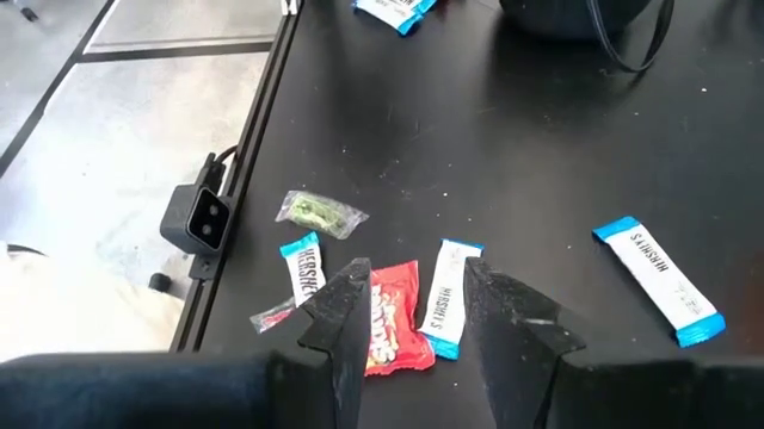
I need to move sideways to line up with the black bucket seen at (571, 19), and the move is 16.1 cm right.
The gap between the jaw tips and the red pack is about 16.7 cm.
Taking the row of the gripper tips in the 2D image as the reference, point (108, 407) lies below it.
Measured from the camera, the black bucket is 35.1 cm away.
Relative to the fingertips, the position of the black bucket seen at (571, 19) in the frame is higher.
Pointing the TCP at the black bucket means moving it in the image up.
